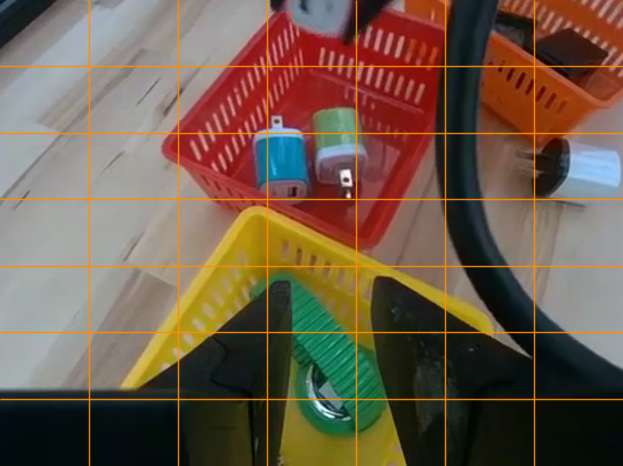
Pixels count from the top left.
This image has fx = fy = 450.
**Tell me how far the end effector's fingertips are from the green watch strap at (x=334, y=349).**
3.3 inches.

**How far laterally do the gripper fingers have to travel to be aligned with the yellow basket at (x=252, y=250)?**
Left by 1.2 inches.

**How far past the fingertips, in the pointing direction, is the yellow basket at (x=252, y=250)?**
3.6 inches.

